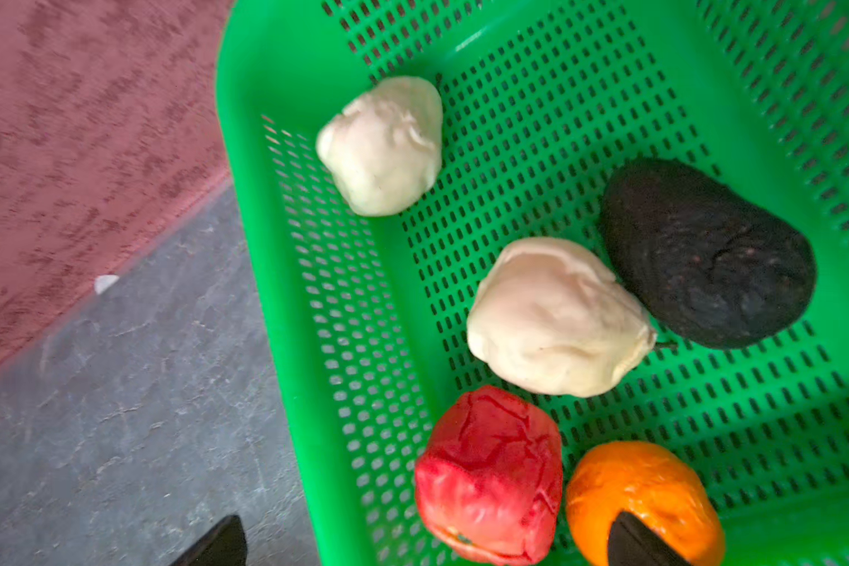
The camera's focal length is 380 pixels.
Operator: To put the dark avocado where the green basket near 251,172 is, should it go right or left in the photo?
1) left
2) right
Robot: 1) left
Operator: Is the red apple too big across to fit between gripper fingers set to 9 cm?
1) Yes
2) No
Robot: 2) No
Operator: The dark avocado remains still. In the picture, must the red apple travel down or up to get to it?
1) down
2) up
Robot: 2) up
Operator: Picture-wise, is the red apple up or down from the green basket near 251,172?
1) down
2) up
Robot: 1) down
